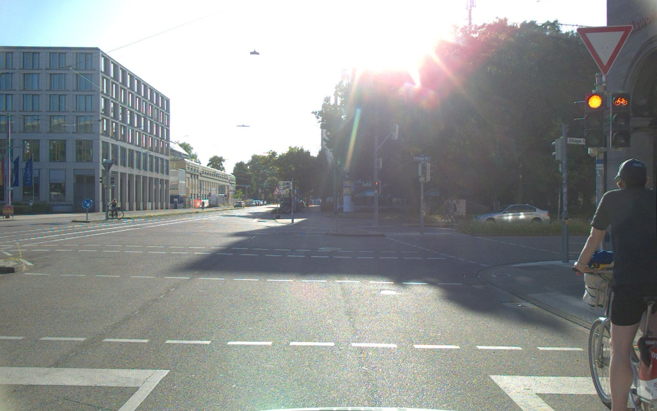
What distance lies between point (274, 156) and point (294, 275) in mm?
67722

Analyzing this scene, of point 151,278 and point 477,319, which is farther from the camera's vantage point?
point 151,278

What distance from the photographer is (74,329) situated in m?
6.64

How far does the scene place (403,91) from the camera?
44241mm

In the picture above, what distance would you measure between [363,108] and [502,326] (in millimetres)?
40396

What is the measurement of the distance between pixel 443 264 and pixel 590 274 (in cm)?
1066

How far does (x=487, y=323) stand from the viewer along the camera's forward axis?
746cm

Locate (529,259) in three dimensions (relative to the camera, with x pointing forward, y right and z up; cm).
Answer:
(1612, 571, -159)

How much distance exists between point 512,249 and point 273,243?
8.42 metres

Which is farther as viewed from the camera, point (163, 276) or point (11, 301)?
point (163, 276)

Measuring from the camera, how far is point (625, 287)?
11.9 feet

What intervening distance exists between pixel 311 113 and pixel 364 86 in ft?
21.1

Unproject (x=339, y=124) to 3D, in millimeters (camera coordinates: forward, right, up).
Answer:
(48422, 496, 6476)

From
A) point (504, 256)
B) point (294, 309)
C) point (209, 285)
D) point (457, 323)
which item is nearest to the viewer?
point (457, 323)

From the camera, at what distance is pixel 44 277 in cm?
1090

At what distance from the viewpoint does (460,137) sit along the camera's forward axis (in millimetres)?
41822

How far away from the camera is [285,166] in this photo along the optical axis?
251 ft

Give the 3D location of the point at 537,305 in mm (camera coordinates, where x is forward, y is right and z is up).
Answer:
(9044, 3327, -1608)

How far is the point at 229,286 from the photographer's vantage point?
10.2 meters

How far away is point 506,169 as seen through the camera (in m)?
50.2

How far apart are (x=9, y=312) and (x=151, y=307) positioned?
1.83 meters

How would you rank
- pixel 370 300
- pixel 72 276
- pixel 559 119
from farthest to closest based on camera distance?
pixel 559 119 → pixel 72 276 → pixel 370 300

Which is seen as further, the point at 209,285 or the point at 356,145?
the point at 356,145
